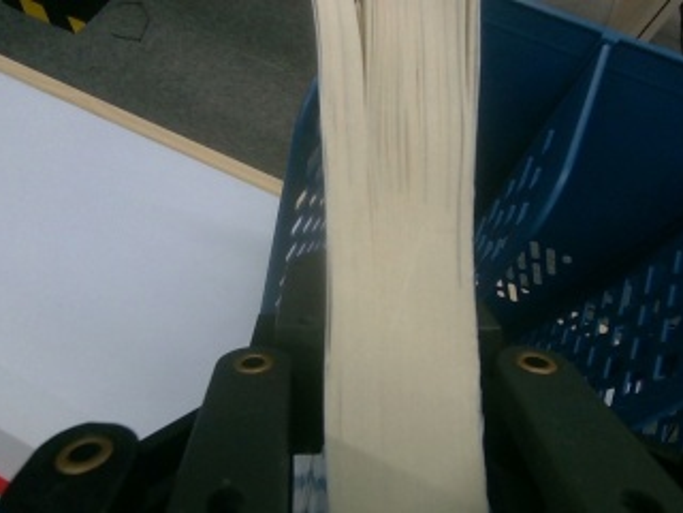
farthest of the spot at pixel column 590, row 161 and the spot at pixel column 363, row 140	the spot at pixel column 590, row 161
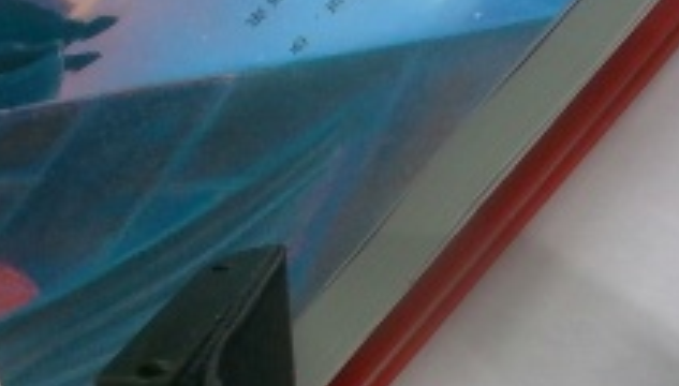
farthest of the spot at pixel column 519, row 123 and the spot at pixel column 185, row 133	the spot at pixel column 185, row 133
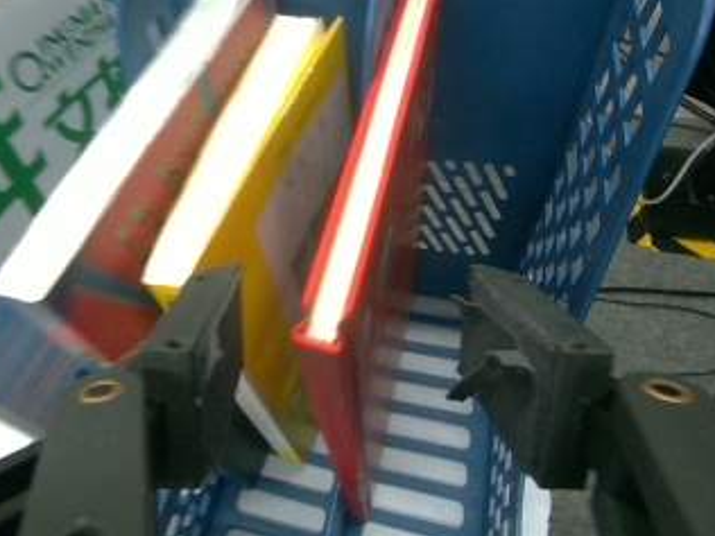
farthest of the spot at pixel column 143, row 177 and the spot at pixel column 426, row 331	the spot at pixel column 426, row 331
